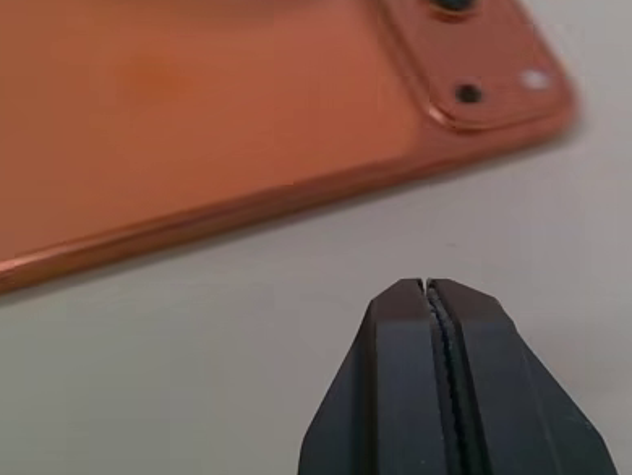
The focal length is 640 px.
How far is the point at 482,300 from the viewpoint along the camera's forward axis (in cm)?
8.2

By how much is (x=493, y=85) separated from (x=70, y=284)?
0.136 m

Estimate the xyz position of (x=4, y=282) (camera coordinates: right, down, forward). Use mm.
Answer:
(-74, 11, 157)

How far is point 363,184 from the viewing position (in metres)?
0.182

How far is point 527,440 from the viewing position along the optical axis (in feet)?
0.196

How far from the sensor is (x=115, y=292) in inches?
6.35

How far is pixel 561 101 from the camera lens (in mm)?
201

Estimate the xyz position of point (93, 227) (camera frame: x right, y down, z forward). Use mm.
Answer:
(-55, -2, 163)

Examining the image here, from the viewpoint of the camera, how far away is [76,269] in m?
0.162

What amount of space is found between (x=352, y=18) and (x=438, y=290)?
0.145 metres

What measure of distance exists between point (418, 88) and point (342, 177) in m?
0.042

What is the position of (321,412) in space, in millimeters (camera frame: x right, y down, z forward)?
(1, 19, 69)

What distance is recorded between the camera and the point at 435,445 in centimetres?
6.2

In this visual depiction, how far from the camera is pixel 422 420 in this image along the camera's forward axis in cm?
6.5

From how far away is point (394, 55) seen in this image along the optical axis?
0.204m

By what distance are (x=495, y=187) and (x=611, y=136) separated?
4.9 centimetres
